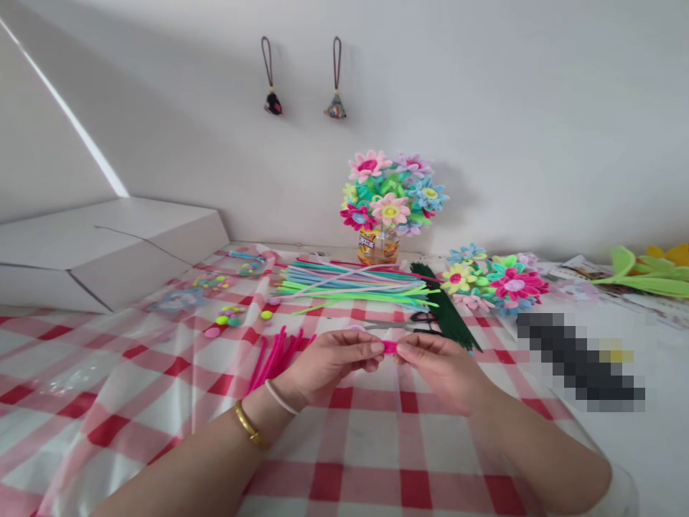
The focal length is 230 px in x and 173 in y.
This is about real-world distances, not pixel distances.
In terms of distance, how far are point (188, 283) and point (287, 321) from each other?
262 mm

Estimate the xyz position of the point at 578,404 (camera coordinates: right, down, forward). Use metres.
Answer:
(0.316, 0.262, 0.270)

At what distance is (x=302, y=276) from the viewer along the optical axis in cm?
50.5

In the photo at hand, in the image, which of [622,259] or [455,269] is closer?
[455,269]

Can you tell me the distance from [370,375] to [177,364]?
27.2 cm

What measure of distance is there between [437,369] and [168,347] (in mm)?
386

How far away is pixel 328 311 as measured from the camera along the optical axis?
17.28 inches

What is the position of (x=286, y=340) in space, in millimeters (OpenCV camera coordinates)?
(-91, 173, 367)

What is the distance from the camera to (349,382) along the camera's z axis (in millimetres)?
301

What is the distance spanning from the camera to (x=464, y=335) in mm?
380

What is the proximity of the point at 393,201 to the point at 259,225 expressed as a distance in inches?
16.92

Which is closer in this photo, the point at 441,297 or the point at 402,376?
the point at 402,376

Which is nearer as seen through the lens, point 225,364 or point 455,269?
point 225,364

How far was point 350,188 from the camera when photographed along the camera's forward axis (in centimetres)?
44.6

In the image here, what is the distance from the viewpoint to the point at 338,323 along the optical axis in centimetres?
40.8

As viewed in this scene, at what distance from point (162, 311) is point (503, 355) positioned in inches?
23.20

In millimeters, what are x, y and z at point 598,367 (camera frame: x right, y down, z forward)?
(385, 219, 301)

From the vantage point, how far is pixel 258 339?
0.377 m

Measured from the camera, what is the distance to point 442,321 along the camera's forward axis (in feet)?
1.356

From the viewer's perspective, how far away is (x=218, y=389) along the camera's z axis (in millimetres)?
303

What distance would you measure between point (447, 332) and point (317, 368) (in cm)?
26.9
